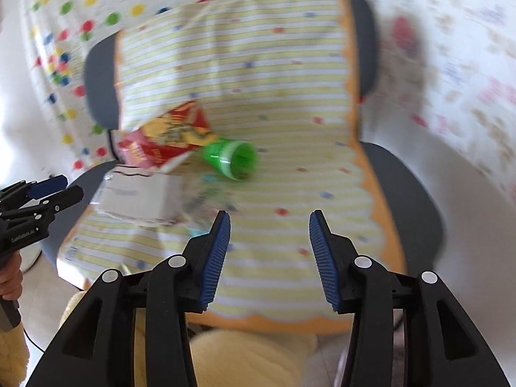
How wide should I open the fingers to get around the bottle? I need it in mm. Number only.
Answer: 88
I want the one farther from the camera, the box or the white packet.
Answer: box
